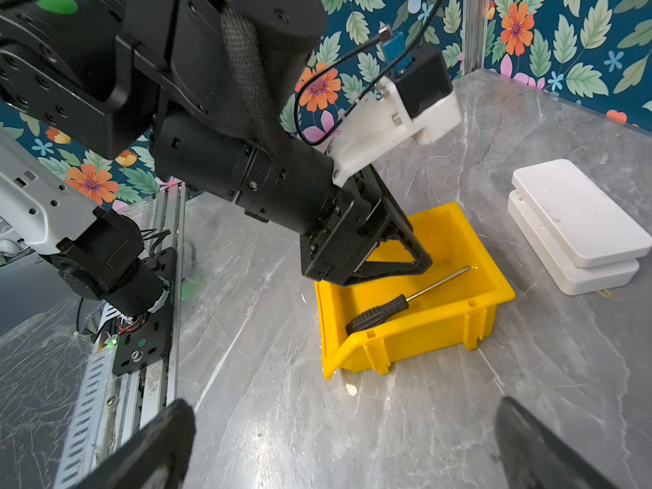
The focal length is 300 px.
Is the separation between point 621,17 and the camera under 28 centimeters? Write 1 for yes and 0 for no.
0
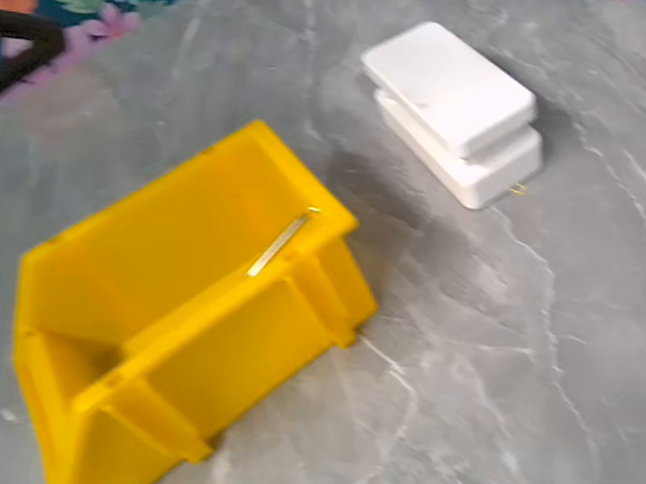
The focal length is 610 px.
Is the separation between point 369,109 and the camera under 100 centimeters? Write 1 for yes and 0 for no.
1
